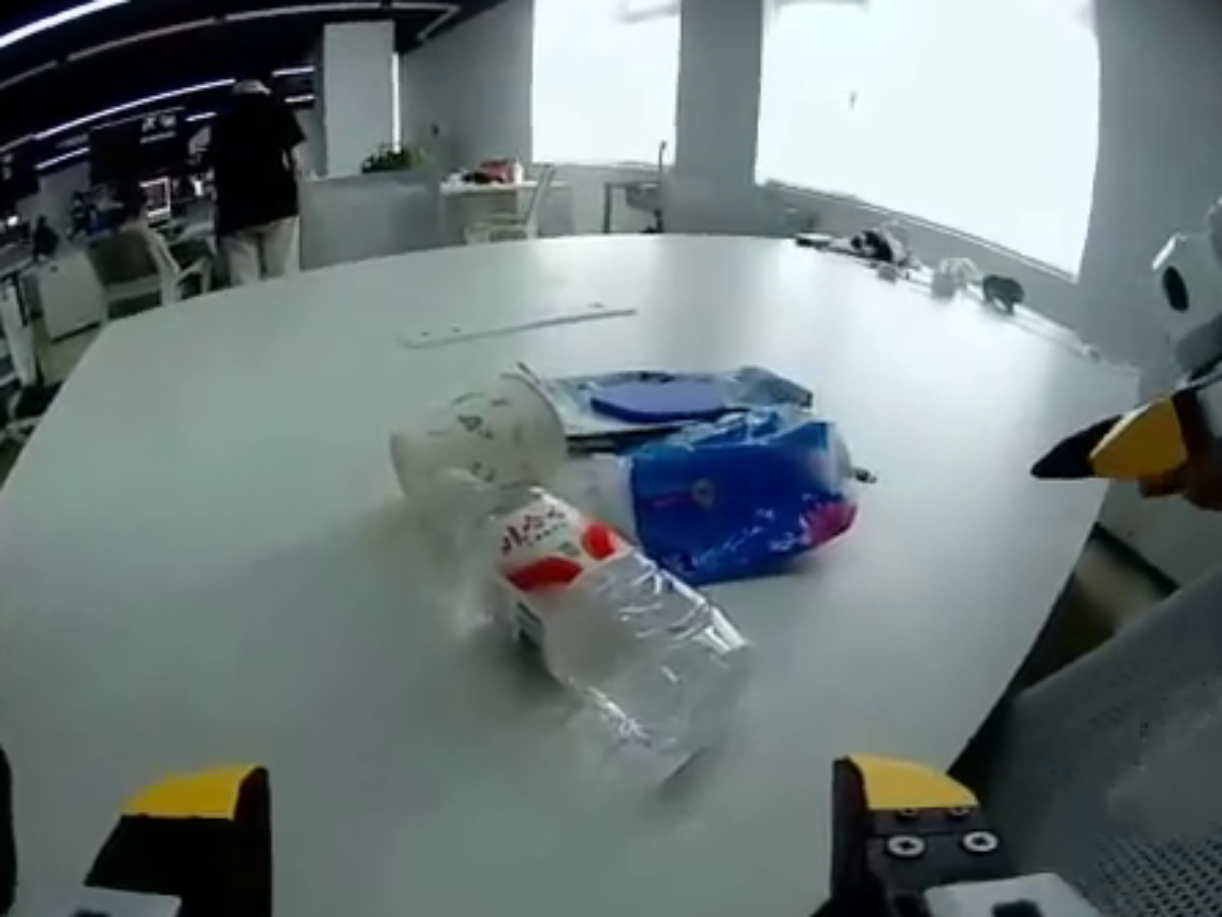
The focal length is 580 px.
With view-space z negative in front of the camera, would the paper cup near <498, 432> or the bottle near <608, 619> have a z of smaller magnitude? Answer the bottle near <608, 619> or the paper cup near <498, 432>.
the bottle
Under the rule 'ignore the paper cup near <498, 432> unless it is the nearer of it and the bottle near <608, 619> to the lens', is the paper cup near <498, 432> ignored?
yes
